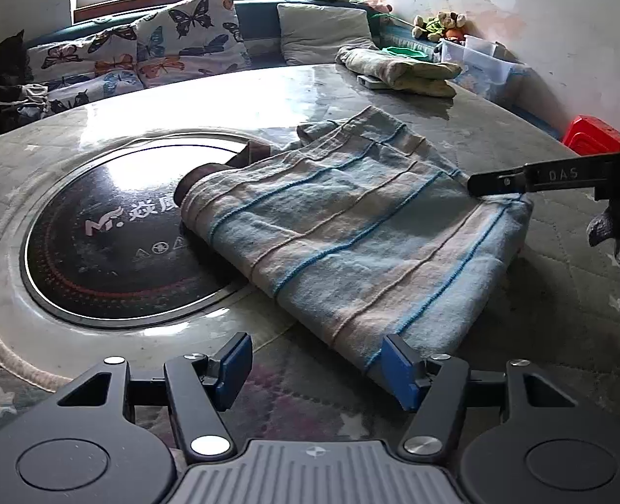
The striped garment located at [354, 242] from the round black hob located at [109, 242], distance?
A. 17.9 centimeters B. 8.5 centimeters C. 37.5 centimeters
A
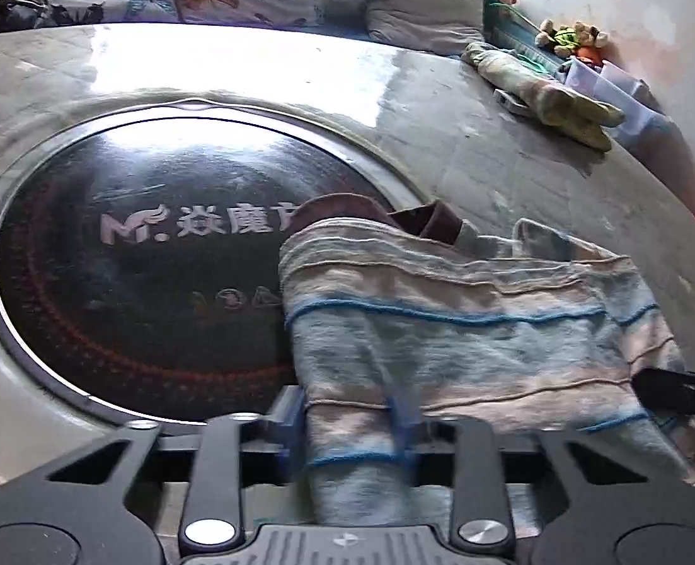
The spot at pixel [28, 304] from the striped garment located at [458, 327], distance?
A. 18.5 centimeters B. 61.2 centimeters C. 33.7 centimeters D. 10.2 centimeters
A
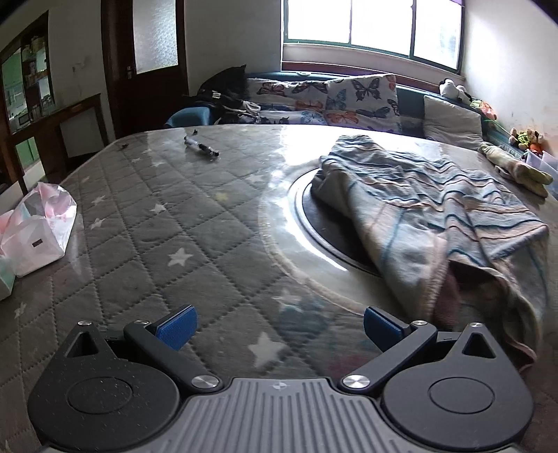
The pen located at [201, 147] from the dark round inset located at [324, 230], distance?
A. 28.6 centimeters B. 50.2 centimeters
A
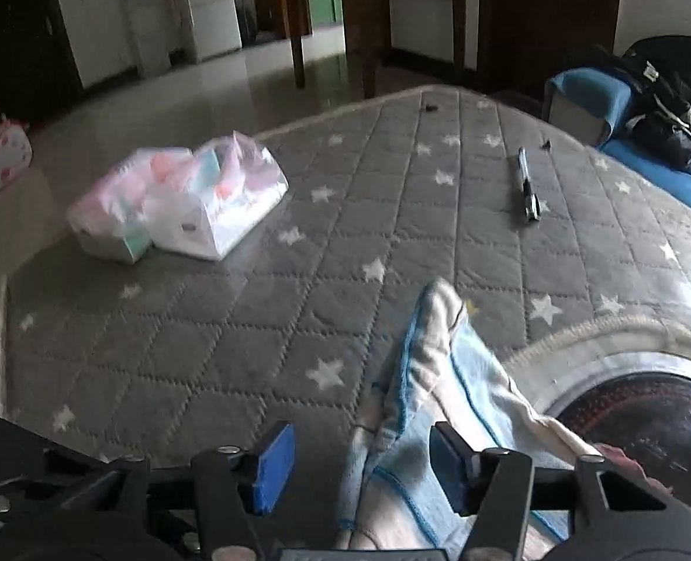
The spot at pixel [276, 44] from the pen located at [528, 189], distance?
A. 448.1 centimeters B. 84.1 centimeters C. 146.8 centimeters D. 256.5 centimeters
A
